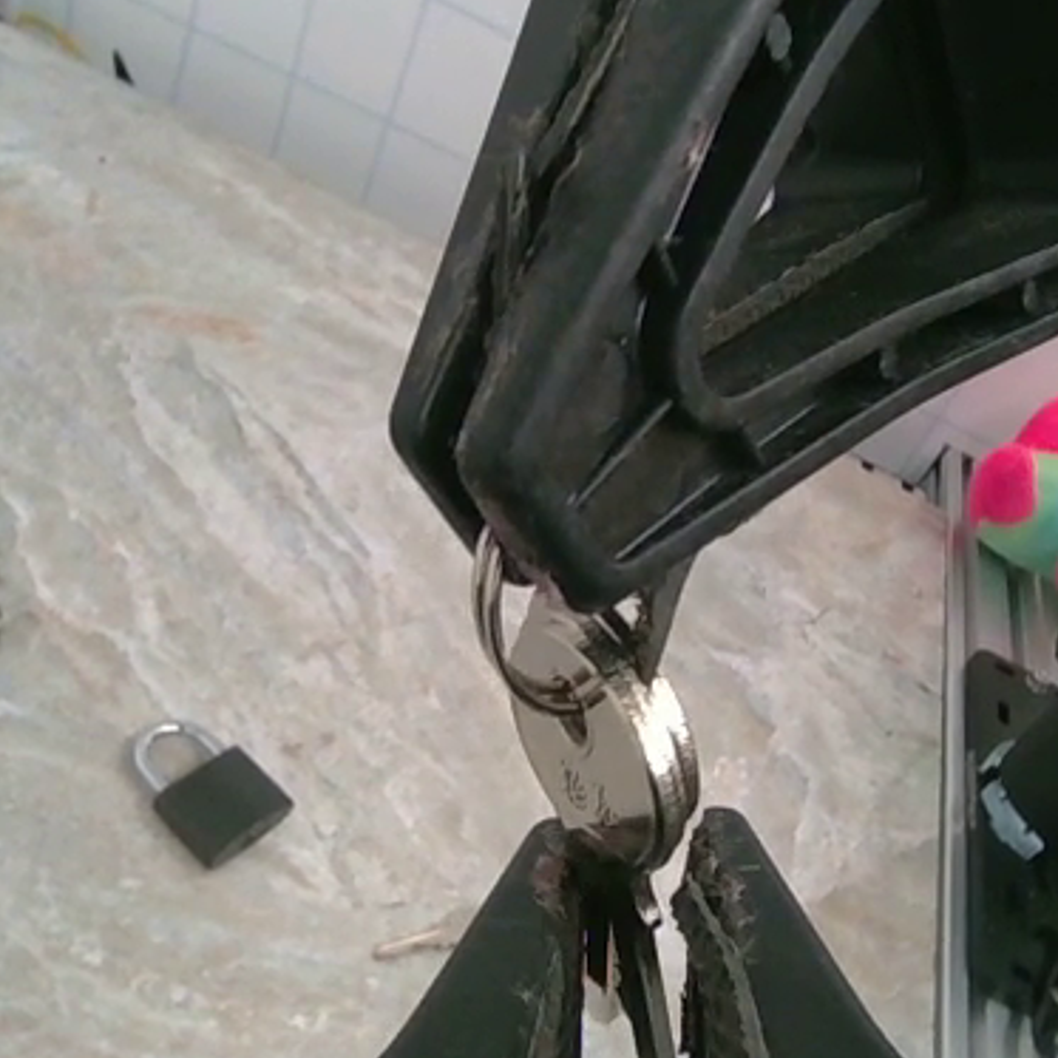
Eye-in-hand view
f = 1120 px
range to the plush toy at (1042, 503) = 63.2 centimeters
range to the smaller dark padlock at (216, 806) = 34.2 centimeters
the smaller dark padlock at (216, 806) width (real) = 3.0 centimeters
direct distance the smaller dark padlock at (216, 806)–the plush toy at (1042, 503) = 47.5 centimeters
